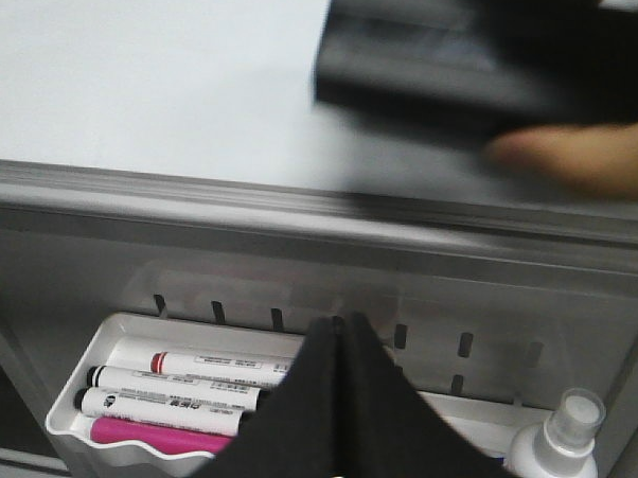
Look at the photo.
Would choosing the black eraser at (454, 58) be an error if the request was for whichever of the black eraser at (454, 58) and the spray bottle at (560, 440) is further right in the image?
yes
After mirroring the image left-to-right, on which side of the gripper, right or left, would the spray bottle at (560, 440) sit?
left
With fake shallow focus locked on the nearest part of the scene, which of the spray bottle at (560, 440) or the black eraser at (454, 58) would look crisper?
the black eraser
